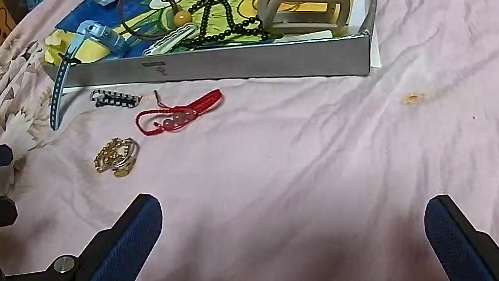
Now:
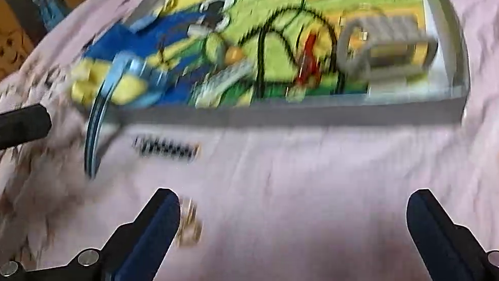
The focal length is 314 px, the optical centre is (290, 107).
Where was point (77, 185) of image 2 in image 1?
[43, 136]
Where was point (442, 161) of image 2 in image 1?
[347, 101]
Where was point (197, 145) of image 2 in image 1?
[142, 95]
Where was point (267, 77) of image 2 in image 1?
[207, 37]
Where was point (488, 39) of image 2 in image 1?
[415, 2]
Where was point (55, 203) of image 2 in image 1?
[24, 152]
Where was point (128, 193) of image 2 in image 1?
[82, 136]
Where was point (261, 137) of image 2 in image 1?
[194, 85]
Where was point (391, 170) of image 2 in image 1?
[298, 107]
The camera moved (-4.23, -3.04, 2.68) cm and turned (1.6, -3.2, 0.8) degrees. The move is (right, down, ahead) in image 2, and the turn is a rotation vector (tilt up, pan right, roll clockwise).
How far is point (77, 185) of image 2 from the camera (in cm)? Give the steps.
In image 1: (43, 136)
Lens distortion: too large to triangulate
Depth by eye ≈ 22.2 cm
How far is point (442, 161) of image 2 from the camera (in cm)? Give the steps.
In image 1: (347, 101)
Lens distortion: too large to triangulate
Depth by eye ≈ 16.5 cm
